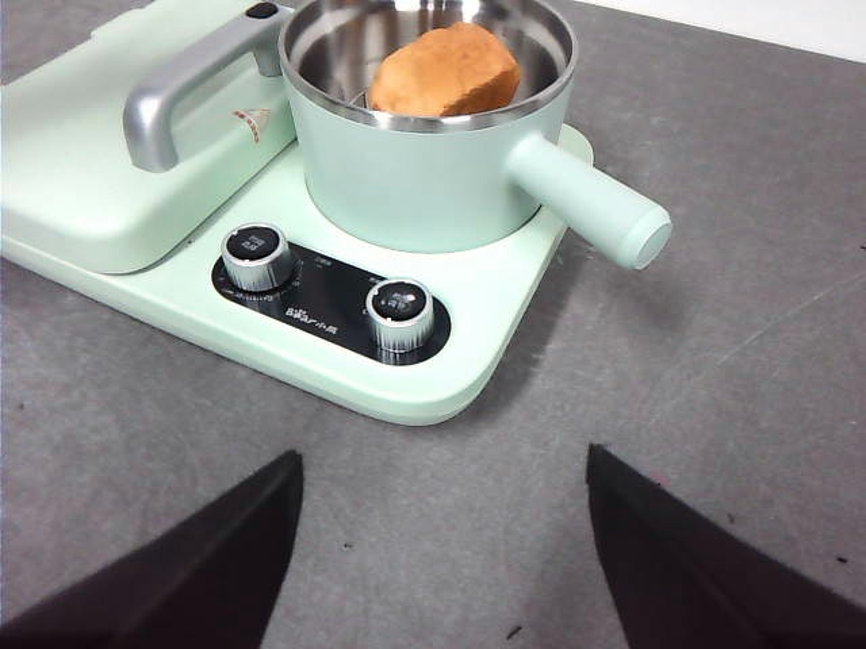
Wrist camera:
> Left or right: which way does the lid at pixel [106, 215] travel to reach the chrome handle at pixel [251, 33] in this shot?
Right.
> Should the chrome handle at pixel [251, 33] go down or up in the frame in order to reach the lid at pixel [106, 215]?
Down.
